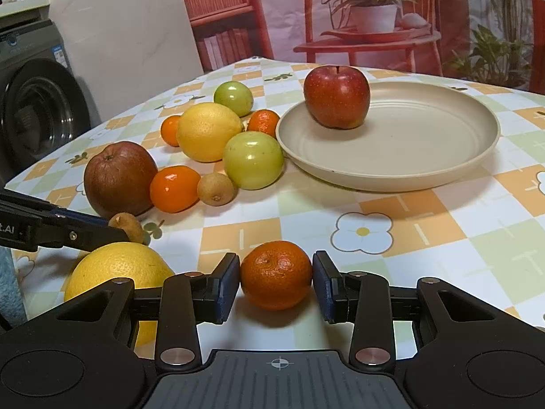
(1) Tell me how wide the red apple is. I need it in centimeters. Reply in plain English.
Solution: I'd estimate 6.2 centimetres.
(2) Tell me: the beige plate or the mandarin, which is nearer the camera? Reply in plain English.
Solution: The mandarin, by the look of it.
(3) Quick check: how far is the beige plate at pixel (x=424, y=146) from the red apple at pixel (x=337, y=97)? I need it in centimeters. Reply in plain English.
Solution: Best guess: 8.8 centimetres.
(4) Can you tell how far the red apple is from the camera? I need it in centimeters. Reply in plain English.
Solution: Roughly 28.5 centimetres from the viewpoint.
